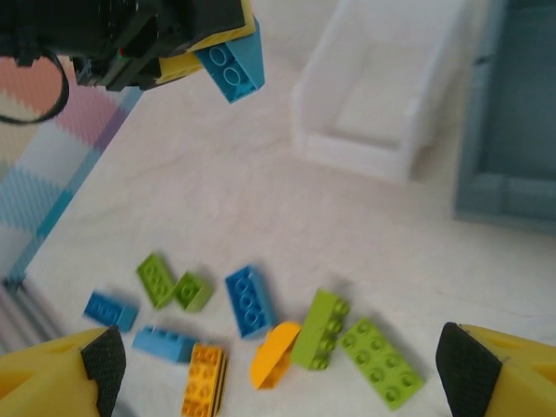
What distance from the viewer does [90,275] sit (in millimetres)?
491

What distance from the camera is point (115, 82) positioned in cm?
21.8

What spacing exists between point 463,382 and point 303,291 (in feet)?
0.891

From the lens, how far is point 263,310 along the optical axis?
0.337 meters

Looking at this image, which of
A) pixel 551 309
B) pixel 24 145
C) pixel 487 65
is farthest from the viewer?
pixel 24 145

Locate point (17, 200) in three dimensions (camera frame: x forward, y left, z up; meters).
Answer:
(0.571, 0.413, 0.013)

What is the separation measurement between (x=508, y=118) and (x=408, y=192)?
0.106 m

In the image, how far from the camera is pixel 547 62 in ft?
1.074

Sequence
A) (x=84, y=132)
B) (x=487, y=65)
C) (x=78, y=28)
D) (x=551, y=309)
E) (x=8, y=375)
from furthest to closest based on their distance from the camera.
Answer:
1. (x=84, y=132)
2. (x=551, y=309)
3. (x=487, y=65)
4. (x=78, y=28)
5. (x=8, y=375)

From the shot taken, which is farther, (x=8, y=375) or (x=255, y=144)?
(x=255, y=144)

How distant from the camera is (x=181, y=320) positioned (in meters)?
0.397

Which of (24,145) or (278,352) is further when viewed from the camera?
(24,145)

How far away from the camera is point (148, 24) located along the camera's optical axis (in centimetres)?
18.1

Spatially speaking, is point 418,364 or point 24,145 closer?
point 418,364

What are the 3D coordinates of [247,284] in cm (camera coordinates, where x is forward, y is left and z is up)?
(35.4, 3.0, -7.3)

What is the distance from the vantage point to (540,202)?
0.242 m

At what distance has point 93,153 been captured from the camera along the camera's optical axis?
0.644 metres

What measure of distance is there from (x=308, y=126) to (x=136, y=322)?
295mm

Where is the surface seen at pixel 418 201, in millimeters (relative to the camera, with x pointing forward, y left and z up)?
(334, -127, 6)

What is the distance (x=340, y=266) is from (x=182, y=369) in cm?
19.4

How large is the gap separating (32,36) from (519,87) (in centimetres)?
37.0

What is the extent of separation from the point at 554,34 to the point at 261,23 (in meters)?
0.362

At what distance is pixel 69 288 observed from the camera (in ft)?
1.636
